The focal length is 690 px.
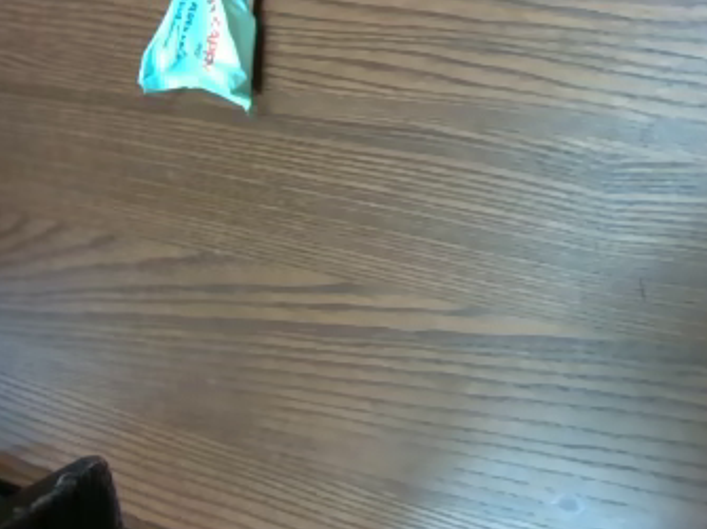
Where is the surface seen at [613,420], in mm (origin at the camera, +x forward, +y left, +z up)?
(339, -133, -80)

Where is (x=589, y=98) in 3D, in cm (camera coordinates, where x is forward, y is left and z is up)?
(32.8, -11.8, 8.3)

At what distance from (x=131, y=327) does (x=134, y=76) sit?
165mm

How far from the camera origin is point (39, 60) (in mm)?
494

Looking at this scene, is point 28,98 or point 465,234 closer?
point 465,234

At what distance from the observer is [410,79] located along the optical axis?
371mm

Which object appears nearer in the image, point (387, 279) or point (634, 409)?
point (634, 409)

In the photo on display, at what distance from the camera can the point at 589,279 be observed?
1.106 feet

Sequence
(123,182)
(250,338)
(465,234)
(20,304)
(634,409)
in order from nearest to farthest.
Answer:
(634,409) < (465,234) < (250,338) < (123,182) < (20,304)

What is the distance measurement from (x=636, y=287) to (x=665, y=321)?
0.071ft

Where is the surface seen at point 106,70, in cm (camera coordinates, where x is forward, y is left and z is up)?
(46.8, 15.9, 12.7)

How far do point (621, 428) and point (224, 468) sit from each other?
0.831ft

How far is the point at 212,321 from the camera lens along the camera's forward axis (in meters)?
0.45

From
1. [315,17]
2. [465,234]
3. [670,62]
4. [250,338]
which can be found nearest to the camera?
[670,62]

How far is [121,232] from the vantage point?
47.7 centimetres

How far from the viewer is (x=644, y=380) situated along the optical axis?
32.9cm

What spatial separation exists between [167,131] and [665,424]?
34.1 centimetres

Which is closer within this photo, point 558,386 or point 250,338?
point 558,386

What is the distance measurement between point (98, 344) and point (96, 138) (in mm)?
141

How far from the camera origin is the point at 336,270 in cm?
40.4

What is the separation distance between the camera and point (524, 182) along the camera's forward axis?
0.35 m

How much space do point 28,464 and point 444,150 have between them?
395 millimetres

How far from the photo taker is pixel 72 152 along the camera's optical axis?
1.605ft
